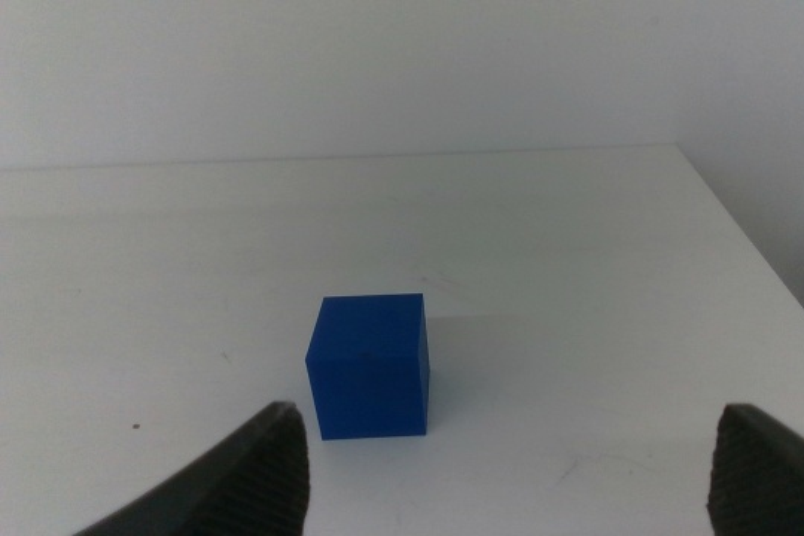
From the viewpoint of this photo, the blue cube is 30 centimetres away.
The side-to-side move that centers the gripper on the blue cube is 5 centimetres to the left.
